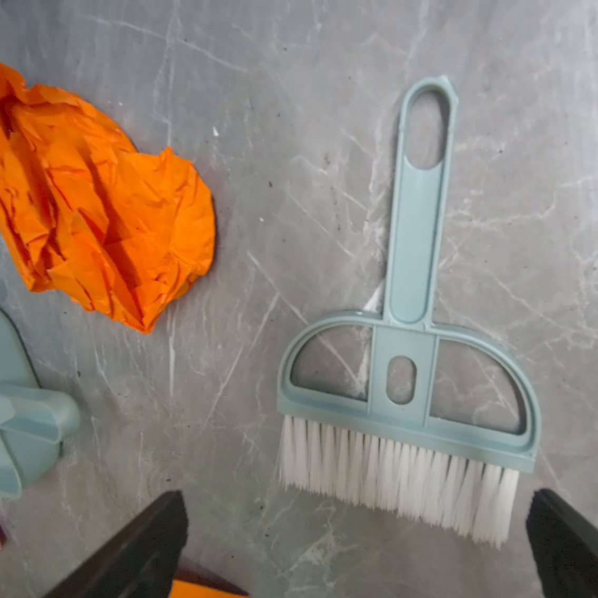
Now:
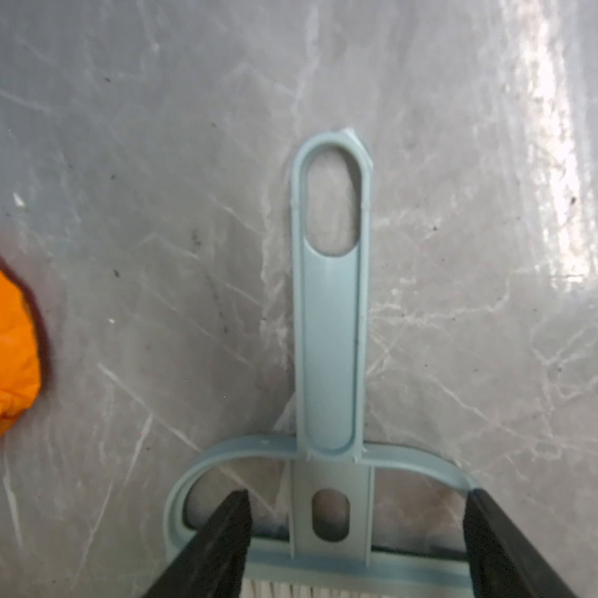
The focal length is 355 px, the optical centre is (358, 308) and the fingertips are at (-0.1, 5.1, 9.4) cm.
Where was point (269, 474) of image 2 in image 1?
[356, 347]
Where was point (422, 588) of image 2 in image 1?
[468, 449]
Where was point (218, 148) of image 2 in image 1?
[350, 93]
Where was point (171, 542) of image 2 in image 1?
[283, 395]
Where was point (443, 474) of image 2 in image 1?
[494, 350]
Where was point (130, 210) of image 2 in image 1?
[286, 138]
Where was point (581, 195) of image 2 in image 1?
out of view
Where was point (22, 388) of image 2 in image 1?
[202, 260]
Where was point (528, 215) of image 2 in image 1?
[573, 141]
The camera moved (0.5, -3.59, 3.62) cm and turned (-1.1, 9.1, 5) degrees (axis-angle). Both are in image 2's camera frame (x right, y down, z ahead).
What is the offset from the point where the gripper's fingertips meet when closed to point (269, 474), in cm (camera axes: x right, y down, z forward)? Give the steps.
In image 1: (356, 347)
Lens distortion: small
Without the rotation = (356, 347) rotated by (1.1, -9.1, -5) degrees = (302, 343)
Disparity in y = 343 - 474 = -131 px
Pixels from centre = 343 - 308 = 35 px
Depth = (focal length · move down - pixels from centre · move ahead) / disparity = (355 · (-3.59) - 35 · 3.62) / (-131) = (-1274.45 - 126.7) / (-131) = -1401.15 / (-131) = 10.7 cm
Right of the camera ≈ -2.7 cm
Down from the camera ≈ 4.7 cm
Offset = (right, down, depth) - fingertips = (-2.7, 4.7, 10.7) - (-0.1, 5.1, 9.4) = (-2.6, -0.4, 1.3) cm
If I closed now, would that point be between the fingertips? maybe
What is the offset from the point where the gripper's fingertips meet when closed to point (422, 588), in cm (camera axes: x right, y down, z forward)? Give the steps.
In image 1: (468, 449)
Lens distortion: small
Without the rotation = (468, 449) rotated by (1.1, -9.1, -5) degrees = (419, 429)
Disparity in y = 429 - 588 = -159 px
Pixels from centre = 429 - 308 = 121 px
Depth = (focal length · move down - pixels from centre · move ahead) / disparity = (355 · (-3.59) - 121 · 3.62) / (-159) = (-1274.45 - 438.02) / (-159) = -1712.47 / (-159) = 10.8 cm
Right of the camera ≈ 1.9 cm
Down from the camera ≈ 8.0 cm
Offset = (right, down, depth) - fingertips = (1.9, 8.0, 10.8) - (-0.1, 5.1, 9.4) = (2.0, 2.9, 1.4) cm
If I closed now, would that point be between the fingertips? no
